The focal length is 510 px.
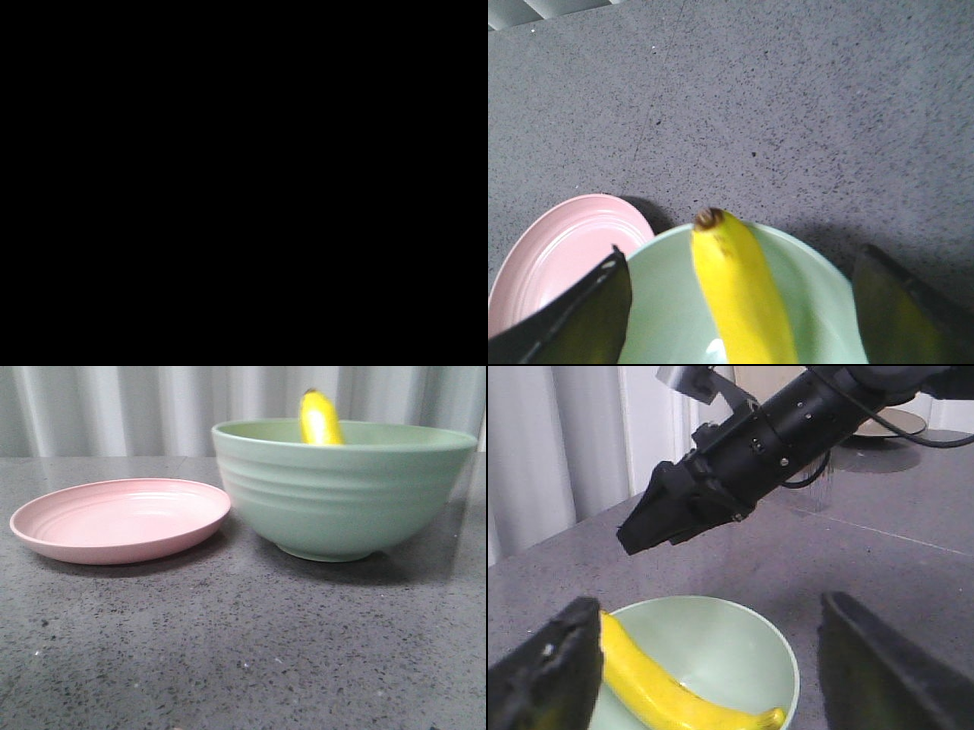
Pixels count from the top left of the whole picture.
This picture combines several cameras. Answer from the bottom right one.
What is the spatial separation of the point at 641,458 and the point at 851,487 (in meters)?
0.385

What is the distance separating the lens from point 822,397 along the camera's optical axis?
0.333 m

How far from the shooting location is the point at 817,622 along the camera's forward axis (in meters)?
0.602

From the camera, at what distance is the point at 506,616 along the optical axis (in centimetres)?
59.6

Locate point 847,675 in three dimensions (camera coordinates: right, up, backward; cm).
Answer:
(2.3, -2.5, -10.6)

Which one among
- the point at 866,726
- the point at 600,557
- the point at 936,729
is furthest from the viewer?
the point at 600,557

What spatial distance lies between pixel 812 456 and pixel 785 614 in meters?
0.293

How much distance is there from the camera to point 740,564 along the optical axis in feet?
2.307

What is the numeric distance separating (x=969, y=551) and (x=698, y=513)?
516 mm

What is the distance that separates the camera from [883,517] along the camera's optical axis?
83.0 cm

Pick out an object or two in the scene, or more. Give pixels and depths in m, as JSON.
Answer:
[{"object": "banana", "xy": [677, 700], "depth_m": 0.415}]

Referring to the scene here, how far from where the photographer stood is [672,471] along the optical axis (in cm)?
35.3

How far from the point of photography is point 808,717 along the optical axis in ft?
1.580

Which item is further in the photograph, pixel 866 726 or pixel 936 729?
pixel 866 726

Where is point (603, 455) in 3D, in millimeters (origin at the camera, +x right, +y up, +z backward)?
(-213, 156, -839)

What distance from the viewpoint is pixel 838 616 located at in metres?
0.110

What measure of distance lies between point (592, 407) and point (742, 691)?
0.531 meters
